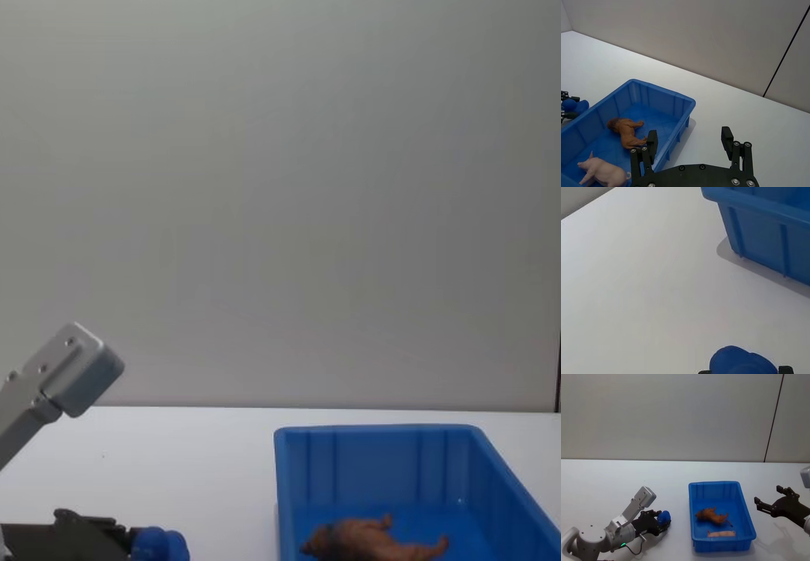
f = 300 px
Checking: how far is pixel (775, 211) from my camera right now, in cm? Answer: about 16.9 cm
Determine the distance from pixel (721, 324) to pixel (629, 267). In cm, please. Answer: about 11.5 cm
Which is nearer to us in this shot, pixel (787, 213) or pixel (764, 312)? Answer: pixel (787, 213)
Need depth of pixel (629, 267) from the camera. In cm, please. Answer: about 28.6 cm
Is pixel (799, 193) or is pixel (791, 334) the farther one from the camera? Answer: pixel (799, 193)
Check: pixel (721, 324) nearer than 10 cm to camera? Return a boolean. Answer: false
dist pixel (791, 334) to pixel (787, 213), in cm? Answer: about 8.0 cm
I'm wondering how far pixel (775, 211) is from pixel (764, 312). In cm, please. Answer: about 7.4 cm
